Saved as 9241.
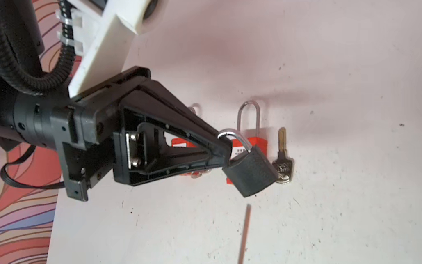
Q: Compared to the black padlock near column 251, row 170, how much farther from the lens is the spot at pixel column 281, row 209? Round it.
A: 7 cm
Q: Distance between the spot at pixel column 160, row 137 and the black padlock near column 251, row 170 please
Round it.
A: 8 cm
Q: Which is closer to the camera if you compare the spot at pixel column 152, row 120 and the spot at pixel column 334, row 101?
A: The spot at pixel column 152, row 120
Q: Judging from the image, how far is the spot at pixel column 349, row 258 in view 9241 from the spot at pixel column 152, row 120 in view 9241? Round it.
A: 18 cm
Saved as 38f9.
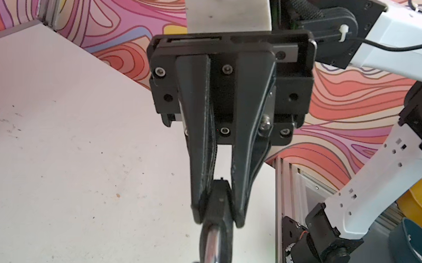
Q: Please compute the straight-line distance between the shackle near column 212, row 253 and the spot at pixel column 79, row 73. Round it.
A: 66 cm
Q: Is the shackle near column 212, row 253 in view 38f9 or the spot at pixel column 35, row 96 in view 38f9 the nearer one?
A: The shackle near column 212, row 253 in view 38f9
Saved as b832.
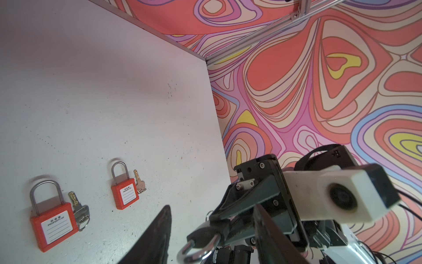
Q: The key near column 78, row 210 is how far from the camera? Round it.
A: 25 cm
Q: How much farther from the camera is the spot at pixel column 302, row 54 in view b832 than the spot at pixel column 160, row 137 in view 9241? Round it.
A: 39 cm
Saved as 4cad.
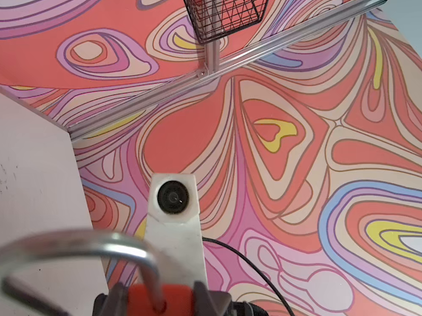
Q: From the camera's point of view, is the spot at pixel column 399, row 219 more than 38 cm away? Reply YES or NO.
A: YES
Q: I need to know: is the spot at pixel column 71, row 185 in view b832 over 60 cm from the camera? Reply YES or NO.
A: NO
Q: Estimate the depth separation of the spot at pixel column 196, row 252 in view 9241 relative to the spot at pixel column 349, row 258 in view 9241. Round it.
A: 12 cm
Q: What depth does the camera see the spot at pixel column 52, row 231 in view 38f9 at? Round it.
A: 41 cm
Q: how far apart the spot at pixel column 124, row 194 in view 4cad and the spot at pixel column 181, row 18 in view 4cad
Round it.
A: 45 cm
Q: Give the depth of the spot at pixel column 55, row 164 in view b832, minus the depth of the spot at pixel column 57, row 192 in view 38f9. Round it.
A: -21 cm
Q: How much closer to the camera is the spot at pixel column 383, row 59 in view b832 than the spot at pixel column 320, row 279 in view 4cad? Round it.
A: 23 cm
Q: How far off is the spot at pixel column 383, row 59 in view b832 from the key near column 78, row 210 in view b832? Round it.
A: 92 cm
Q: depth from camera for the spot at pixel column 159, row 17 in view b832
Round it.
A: 47 cm
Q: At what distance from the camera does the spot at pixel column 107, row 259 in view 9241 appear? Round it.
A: 47 cm
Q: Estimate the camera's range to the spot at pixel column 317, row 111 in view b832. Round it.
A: 60 cm
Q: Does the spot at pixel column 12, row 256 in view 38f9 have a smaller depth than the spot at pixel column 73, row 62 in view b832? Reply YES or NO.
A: NO
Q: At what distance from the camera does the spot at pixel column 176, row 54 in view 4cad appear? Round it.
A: 72 cm
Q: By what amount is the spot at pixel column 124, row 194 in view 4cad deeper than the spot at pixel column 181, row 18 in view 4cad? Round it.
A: 17 cm
